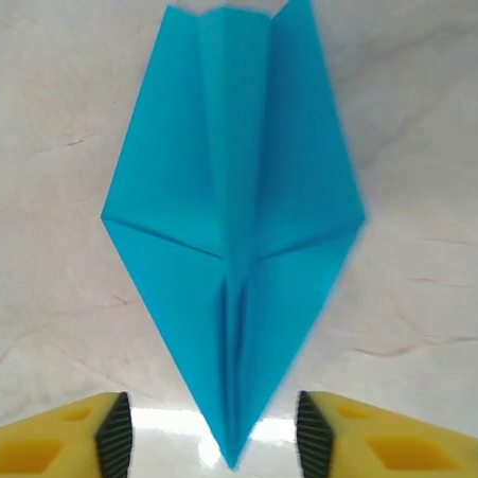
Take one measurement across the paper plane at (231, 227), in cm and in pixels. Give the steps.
True size: about 11.0 cm
Opposite edges: (121, 256), (360, 195)
Size in the image = sqrt((360 - 121)^2 + (256 - 195)^2) = 247 px
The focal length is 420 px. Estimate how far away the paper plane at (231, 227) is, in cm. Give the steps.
Depth = focal length * true size / size in the image = 420 * 11.0 / 247 = 18.7 cm
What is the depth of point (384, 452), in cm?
7.0
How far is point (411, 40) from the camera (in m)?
0.164
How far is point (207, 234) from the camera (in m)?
0.186
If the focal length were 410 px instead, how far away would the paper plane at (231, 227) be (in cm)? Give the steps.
Depth = focal length * true size / size in the image = 410 * 11.0 / 247 = 18.3 cm
